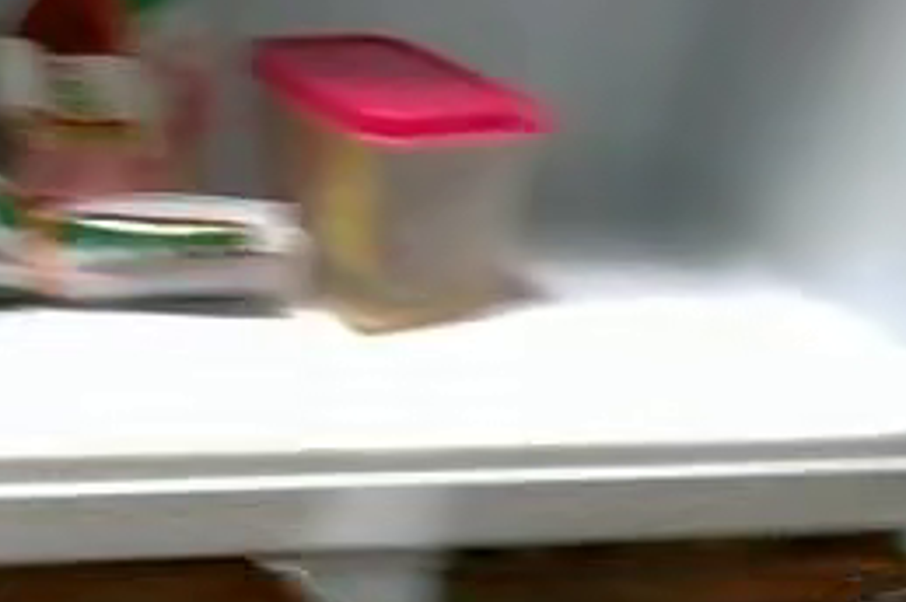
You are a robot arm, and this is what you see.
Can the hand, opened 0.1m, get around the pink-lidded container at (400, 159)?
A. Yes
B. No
A.
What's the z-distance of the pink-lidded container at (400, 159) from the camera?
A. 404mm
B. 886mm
A.
